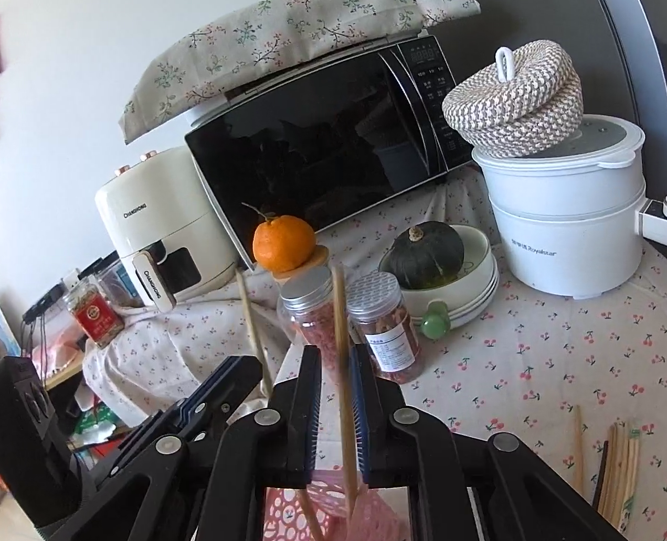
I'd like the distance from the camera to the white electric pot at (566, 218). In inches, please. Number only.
10.4
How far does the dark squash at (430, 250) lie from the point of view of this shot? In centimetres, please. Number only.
36.9
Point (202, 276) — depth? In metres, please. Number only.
0.576
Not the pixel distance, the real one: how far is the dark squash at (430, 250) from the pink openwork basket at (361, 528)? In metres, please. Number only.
0.300
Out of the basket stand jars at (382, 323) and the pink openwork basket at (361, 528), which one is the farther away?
basket stand jars
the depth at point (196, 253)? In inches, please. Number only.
22.1
